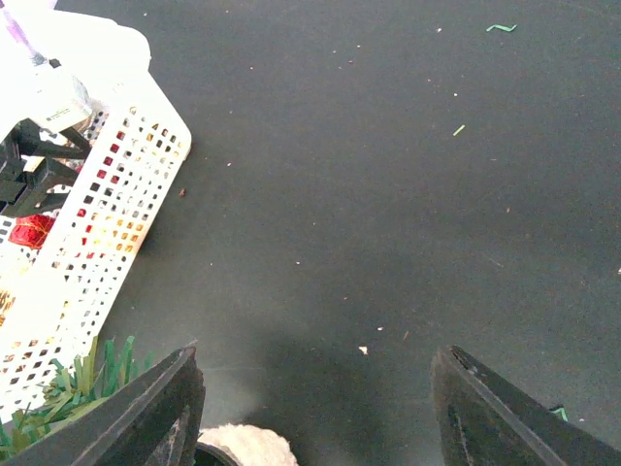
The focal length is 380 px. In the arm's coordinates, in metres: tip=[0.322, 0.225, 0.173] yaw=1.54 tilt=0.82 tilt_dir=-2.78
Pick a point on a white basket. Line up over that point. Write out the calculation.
White basket: at (65, 293)
Spot straight below the gripper: (416, 355)
Gap right in the image ≈ -0.246 m
Gap up in the image ≈ 0.043 m
Image right, in the arm's axes = (cos(yaw), sin(yaw)) = (cos(1.54), sin(1.54)) = (0.031, 1.000)
Image up, in the arm's axes = (-sin(yaw), cos(yaw)) = (-1.000, 0.031)
Move = gap right × image right + gap up × image up = -0.246 × (0.031, 1.000) + 0.043 × (-1.000, 0.031) = (-0.051, -0.245) m
New position = tip + move = (0.322, 0.225) + (-0.051, -0.245) = (0.271, -0.020) m
Length of the move = √((-0.051)² + (-0.245)²) = 0.250 m
Lined up before the move (within 0.02 m)? 0.250 ≥ 0.02, so no
